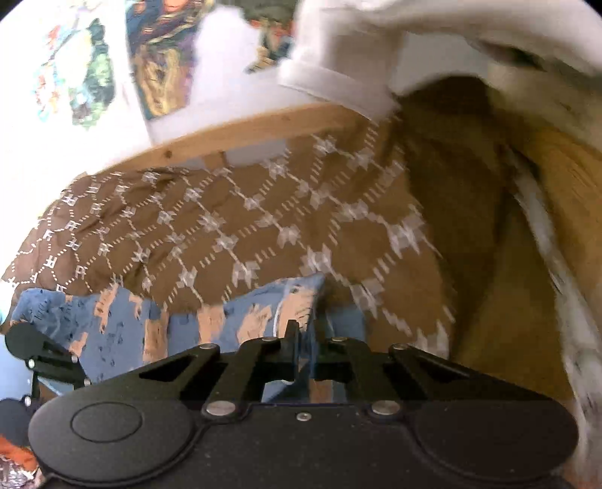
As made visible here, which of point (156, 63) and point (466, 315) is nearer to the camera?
point (466, 315)

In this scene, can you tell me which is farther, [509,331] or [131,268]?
[131,268]

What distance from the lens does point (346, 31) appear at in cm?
16.2

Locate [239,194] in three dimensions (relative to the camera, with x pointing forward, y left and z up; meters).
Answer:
(0.475, 0.111, 0.113)

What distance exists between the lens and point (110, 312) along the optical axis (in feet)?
1.21

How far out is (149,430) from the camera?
0.141ft

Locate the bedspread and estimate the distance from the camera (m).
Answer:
[263, 211], 0.413 m

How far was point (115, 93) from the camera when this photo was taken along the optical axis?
19.73 inches

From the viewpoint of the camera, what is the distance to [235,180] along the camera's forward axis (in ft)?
1.63

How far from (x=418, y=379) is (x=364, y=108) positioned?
232mm

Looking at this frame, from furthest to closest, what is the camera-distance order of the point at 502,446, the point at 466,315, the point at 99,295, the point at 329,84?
1. the point at 99,295
2. the point at 329,84
3. the point at 466,315
4. the point at 502,446

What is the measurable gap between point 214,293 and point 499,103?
16.68 inches

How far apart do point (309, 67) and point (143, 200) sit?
0.47 meters

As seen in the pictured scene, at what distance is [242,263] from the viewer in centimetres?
33.7

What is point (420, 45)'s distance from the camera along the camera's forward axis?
362 mm

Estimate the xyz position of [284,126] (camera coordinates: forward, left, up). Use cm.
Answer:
(46.0, 3.4, 23.6)

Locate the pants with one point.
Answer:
(241, 320)

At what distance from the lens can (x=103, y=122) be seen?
0.56 m

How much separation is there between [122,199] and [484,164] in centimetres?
62.8
